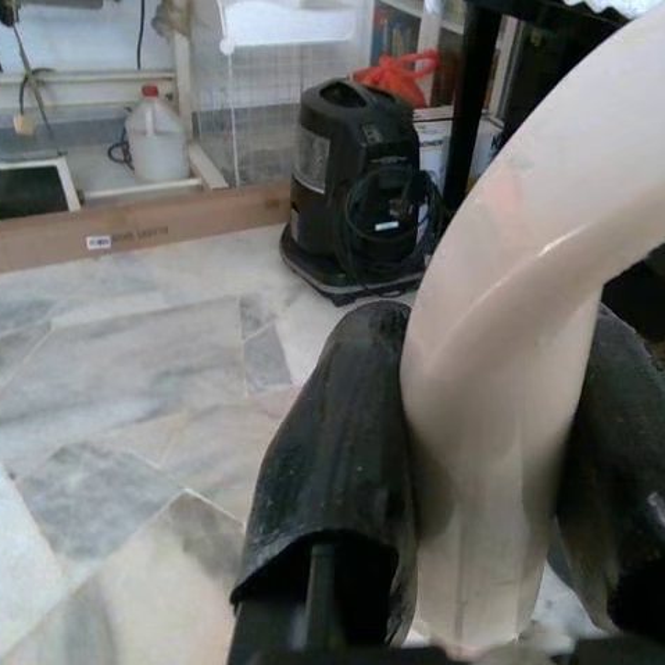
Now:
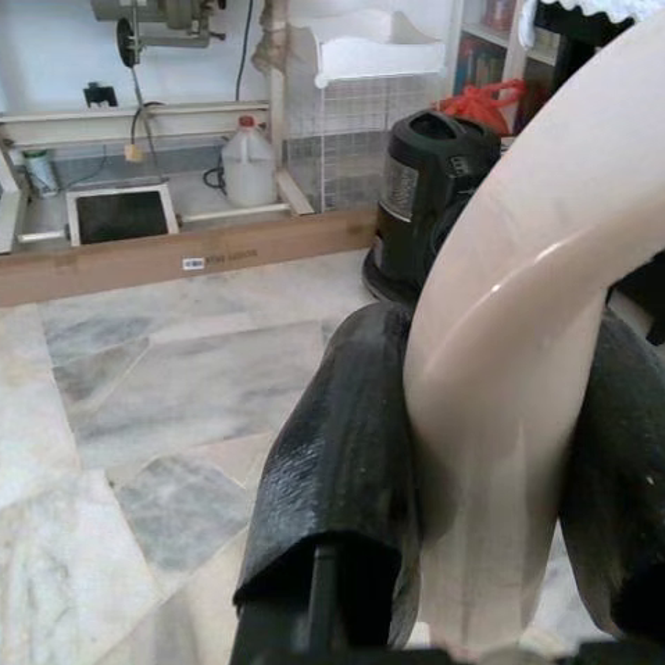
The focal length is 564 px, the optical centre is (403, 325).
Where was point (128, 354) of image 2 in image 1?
[27, 340]
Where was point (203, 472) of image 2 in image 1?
[114, 457]
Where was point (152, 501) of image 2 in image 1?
[58, 491]
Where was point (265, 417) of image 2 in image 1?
[180, 397]
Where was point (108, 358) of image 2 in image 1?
[5, 345]
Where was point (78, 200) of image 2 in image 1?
out of view
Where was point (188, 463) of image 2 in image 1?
[97, 448]
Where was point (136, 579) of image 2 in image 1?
[43, 571]
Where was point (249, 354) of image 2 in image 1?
[162, 334]
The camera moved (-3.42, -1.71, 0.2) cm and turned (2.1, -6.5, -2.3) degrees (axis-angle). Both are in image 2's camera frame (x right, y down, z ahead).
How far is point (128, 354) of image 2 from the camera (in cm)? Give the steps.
In image 1: (27, 340)
Lens distortion: small
Corrected for the turn = (27, 340) rotated by (-2.1, 6.5, 2.3) degrees = (112, 346)
Shift in x = 112 - 128 = -16 px
Pixels from centre = 112 - 403 = -291 px
Depth = (focal length * move right - pixels from centre * move ahead) / shift = (564 * (-3.42) - (-291) * 0.2) / (-16) = (-1928.88 - (-58.2)) / (-16) = -1870.68 / (-16) = 116.9 cm
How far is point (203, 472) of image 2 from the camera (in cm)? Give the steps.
In image 1: (114, 457)
Lens distortion: small
Corrected for the turn = (114, 457) rotated by (-2.1, 6.5, 2.3) degrees = (183, 462)
Shift in x = 183 - 203 = -20 px
Pixels from centre = 183 - 403 = -220 px
Depth = (focal length * move right - pixels from centre * move ahead) / shift = (564 * (-3.42) - (-220) * 0.2) / (-20) = (-1928.88 - (-44)) / (-20) = -1884.88 / (-20) = 94.2 cm
